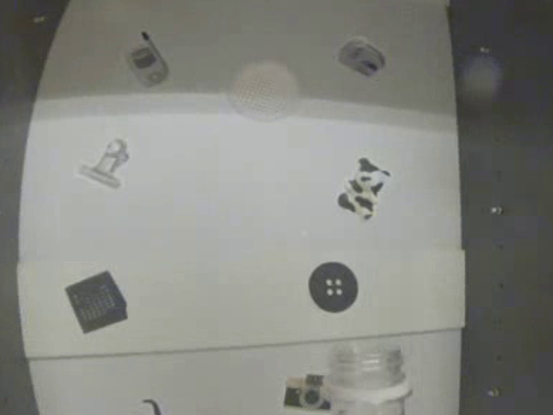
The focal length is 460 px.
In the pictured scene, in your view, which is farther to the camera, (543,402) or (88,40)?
(88,40)

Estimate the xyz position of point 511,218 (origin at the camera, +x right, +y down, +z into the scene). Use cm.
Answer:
(17.1, 0.3, 30.4)

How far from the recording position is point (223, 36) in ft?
1.190

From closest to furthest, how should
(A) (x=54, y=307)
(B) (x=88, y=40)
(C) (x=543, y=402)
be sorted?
(C) (x=543, y=402) → (A) (x=54, y=307) → (B) (x=88, y=40)

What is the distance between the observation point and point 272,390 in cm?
31.2

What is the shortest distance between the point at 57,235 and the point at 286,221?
17.2 cm

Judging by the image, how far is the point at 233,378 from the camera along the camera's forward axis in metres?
0.309

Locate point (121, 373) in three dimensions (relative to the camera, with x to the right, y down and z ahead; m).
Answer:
(-0.118, 0.127, 0.296)

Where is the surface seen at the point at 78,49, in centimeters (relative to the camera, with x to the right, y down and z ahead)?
(-17.0, -15.8, 33.7)

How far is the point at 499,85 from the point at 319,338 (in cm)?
27.0

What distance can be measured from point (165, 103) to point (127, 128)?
36 mm

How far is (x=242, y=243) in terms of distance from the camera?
0.330 m

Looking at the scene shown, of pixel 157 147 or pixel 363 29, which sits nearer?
pixel 157 147

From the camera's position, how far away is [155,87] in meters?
0.343

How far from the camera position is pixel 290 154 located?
1.152 ft

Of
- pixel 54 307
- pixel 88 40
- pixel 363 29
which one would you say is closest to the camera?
pixel 54 307

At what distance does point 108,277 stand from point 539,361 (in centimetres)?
31.1

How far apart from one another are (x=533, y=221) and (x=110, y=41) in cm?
36.7

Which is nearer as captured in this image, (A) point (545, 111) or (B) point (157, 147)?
(A) point (545, 111)

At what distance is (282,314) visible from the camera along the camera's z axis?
32.3 centimetres

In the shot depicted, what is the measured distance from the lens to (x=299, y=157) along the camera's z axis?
0.352m

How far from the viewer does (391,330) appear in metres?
0.334

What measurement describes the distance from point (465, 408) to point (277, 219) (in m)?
0.242
